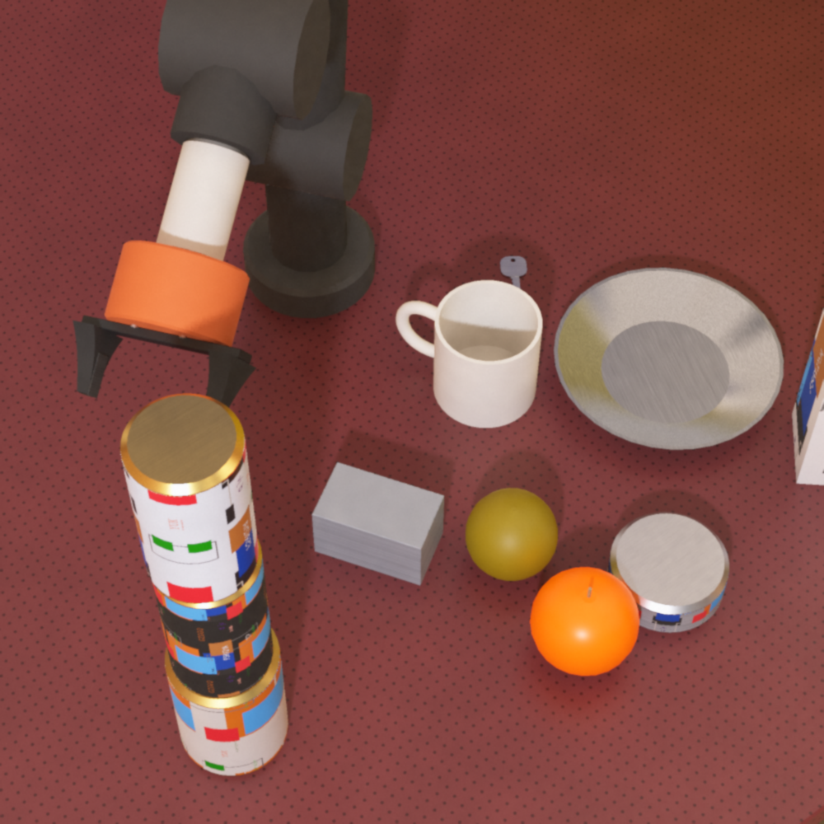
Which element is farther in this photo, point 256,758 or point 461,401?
point 461,401

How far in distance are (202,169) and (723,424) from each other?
1.576 ft

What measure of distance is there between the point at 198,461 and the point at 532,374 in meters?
0.474

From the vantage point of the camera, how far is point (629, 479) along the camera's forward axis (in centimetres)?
137.1

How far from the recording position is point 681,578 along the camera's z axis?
128.0 cm

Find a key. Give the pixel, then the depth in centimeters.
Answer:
(513, 269), 148.8 centimeters

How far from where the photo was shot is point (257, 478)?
137.0 centimetres

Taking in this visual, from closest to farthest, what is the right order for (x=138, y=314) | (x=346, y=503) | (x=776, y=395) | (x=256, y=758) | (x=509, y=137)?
(x=138, y=314) < (x=256, y=758) < (x=346, y=503) < (x=776, y=395) < (x=509, y=137)

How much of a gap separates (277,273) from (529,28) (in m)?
0.390

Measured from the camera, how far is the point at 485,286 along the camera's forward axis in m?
1.380

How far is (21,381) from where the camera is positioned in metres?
1.422

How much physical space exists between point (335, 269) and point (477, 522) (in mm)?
273

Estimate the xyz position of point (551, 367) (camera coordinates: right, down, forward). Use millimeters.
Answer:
(111, -36, 1433)

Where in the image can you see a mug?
[482,336]

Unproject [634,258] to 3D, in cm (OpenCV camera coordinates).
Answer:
(18.4, -12.7, 149.9)

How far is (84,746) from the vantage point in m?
1.240

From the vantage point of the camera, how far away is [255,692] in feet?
3.759

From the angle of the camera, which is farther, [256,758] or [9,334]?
[9,334]

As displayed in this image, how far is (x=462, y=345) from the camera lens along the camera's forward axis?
143.4 cm
